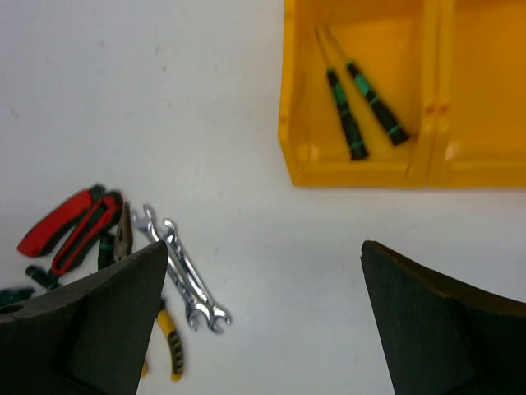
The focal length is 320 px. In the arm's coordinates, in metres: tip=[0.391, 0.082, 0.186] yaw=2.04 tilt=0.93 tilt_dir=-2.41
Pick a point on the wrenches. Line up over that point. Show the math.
Wrenches: at (185, 276)
Where the gripper would land: (327, 229)
Gap right in the image: about -0.165 m
Gap up in the image: about -0.055 m
Image right, in the arm's axes = (cos(yaw), sin(yaw)) = (cos(2.04), sin(2.04)) = (-0.452, 0.892)
Image up, in the arm's axes = (-sin(yaw), cos(yaw)) = (-0.892, -0.452)
Move = gap right * image right + gap up * image up = -0.165 * (-0.452, 0.892) + (-0.055) * (-0.892, -0.452) = (0.124, -0.122) m
New position = tip + move = (0.391, 0.082) + (0.124, -0.122) = (0.515, -0.040) m
Length of the move = sqrt(0.124^2 + (-0.122)^2) = 0.174 m
Lined up before the move (within 0.02 m)? 0.174 >= 0.02, so no
